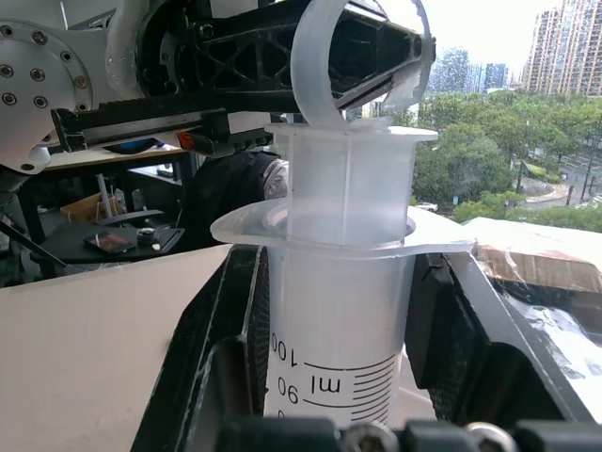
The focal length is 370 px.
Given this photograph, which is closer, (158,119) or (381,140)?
(381,140)

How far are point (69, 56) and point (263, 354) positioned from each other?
0.559 feet

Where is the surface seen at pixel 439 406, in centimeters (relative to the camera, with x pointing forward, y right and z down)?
(7.2, 2.8, 3.6)

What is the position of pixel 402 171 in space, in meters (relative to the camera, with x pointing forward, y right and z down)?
(0.072, 0.020, -0.010)

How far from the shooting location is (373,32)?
76 millimetres

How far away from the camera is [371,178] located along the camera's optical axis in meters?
0.071

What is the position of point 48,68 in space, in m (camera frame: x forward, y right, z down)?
(0.166, -0.112, -0.071)

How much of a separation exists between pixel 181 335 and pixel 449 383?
49mm

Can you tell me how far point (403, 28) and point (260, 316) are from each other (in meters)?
0.065

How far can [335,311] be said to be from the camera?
0.253 feet

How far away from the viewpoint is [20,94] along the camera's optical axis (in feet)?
0.536

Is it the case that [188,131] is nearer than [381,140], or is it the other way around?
[381,140]

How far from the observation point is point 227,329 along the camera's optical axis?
0.062m

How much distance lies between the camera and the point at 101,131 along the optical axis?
104 millimetres

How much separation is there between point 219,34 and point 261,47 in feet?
0.072

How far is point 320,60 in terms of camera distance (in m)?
0.063

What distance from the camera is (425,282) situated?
0.246 feet

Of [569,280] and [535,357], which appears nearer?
[535,357]

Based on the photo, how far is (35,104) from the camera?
16.7 cm

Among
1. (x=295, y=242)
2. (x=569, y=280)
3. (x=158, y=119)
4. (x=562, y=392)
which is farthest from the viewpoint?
(x=569, y=280)

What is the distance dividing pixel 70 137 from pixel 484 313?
107mm

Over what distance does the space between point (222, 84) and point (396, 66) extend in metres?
0.054

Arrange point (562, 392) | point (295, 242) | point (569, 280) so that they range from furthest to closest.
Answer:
point (569, 280) → point (295, 242) → point (562, 392)
